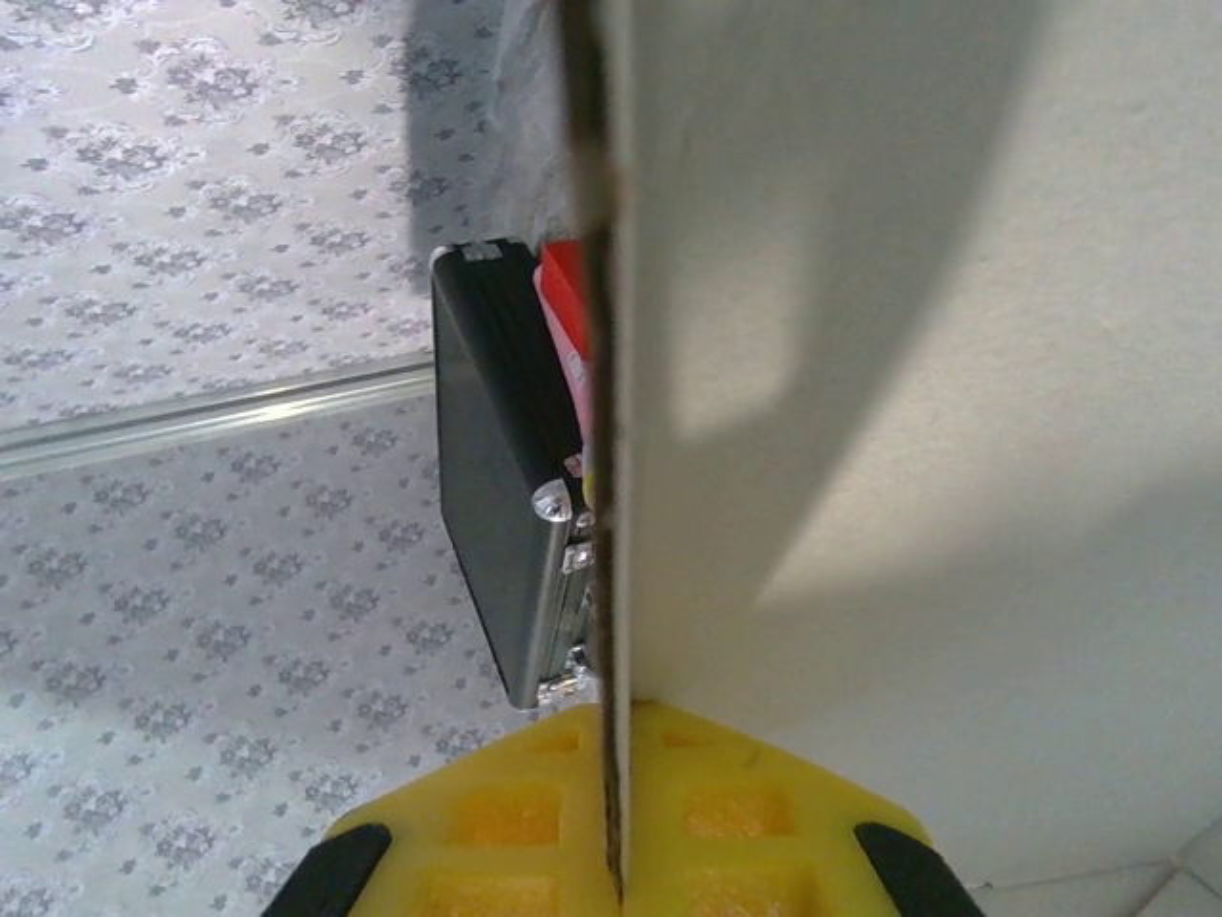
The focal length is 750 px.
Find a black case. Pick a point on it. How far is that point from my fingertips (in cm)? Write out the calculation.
Where the fingertips would meet: at (622, 741), depth: about 9.3 cm
Black case: at (520, 524), depth: about 40.3 cm
Forward = object depth - fingertip depth = 40.3 - 9.3 = 31.0 cm
Right of the fingertips: about -5.1 cm
Down from the fingertips: about 0.0 cm
Total distance = sqrt(forward^2 + right^2 + down^2) = sqrt(31.0^2 + (-5.1)^2 + 0.0^2) = 31.4 cm
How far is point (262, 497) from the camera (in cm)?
80.5
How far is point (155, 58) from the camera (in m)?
0.42
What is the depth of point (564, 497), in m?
0.36
